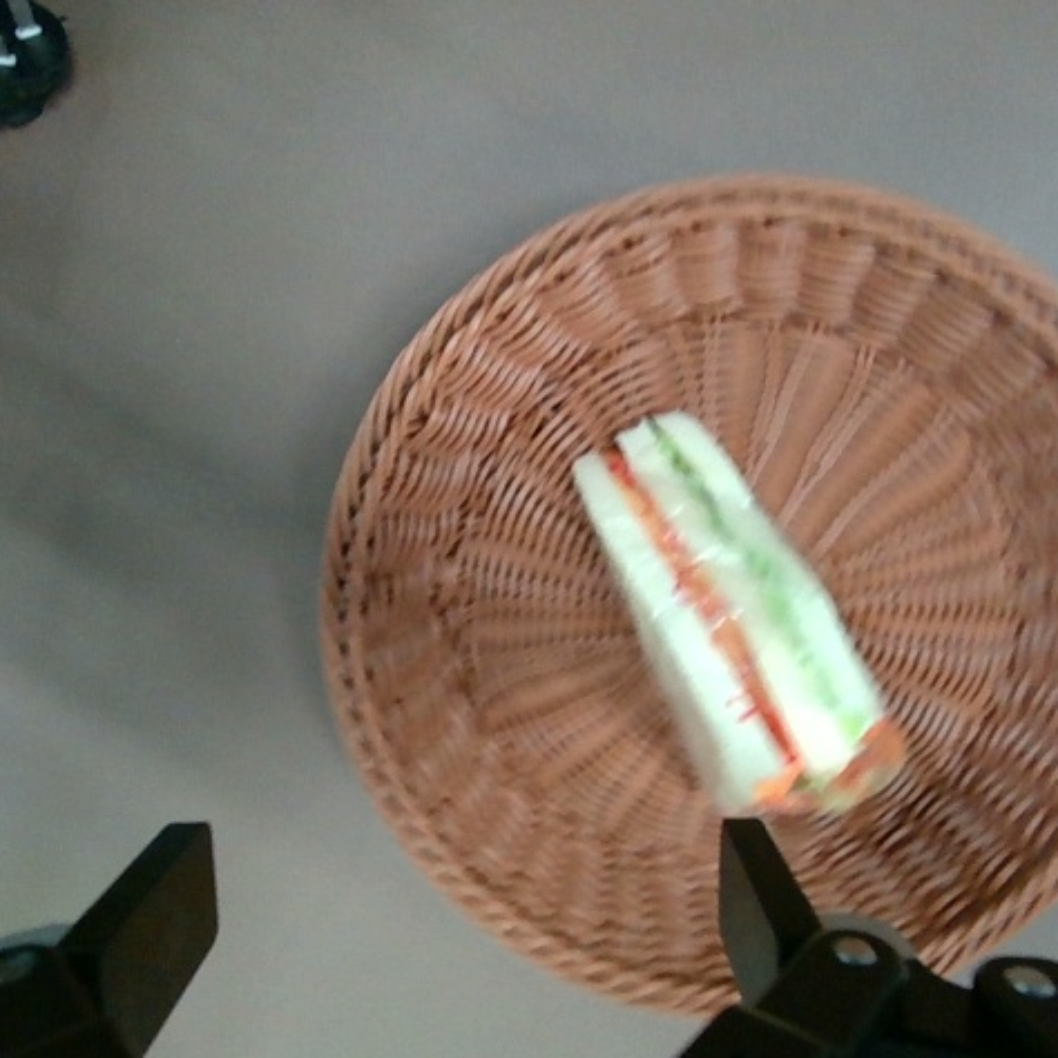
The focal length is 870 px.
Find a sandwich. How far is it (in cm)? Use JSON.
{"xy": [739, 637], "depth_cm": 24.1}
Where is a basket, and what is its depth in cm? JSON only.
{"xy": [972, 425], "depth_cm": 31.5}
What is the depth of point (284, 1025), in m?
0.396
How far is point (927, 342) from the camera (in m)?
0.301
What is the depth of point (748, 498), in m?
0.276
